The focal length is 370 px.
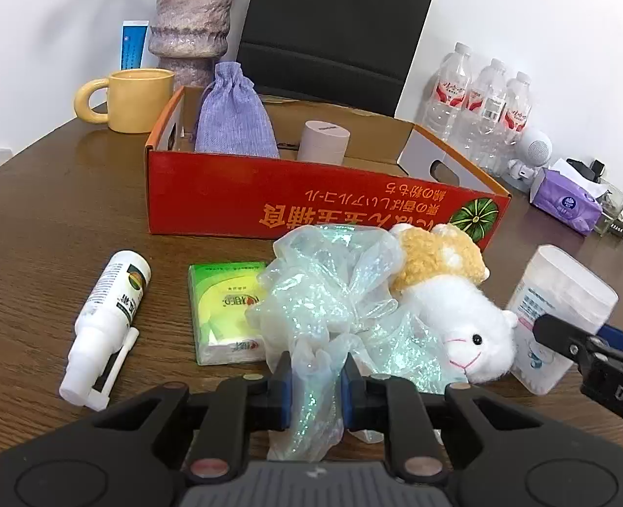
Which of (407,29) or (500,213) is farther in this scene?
(407,29)

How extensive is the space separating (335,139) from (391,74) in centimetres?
18.4

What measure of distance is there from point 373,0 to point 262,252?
0.411 metres

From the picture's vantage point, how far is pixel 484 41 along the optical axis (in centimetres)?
55.5

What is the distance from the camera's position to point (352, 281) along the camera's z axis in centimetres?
16.7

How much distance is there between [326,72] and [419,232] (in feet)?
1.205

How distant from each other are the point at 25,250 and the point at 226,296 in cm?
17.3

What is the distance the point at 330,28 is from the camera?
1.498ft

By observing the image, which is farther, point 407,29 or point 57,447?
point 407,29

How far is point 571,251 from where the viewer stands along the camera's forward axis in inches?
18.41

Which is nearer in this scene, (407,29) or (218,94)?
(218,94)

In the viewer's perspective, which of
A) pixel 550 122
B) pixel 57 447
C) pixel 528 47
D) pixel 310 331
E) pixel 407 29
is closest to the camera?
pixel 57 447

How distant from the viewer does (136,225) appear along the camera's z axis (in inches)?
10.65

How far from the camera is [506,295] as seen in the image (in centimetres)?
31.3

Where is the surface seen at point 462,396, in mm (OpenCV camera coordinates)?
(39, 37, 84)

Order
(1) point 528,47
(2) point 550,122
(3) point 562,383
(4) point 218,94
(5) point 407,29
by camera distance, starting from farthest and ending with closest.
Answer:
(2) point 550,122
(1) point 528,47
(5) point 407,29
(4) point 218,94
(3) point 562,383

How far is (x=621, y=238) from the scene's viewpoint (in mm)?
661

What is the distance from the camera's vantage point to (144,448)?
0.059m

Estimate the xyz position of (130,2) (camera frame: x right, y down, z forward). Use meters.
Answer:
(-0.343, -0.481, 0.508)

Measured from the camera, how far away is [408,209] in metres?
0.301

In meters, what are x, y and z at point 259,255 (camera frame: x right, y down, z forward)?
(-0.039, 0.001, 0.274)

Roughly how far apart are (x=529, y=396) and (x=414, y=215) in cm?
17.7

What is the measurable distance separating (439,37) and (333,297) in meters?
0.624
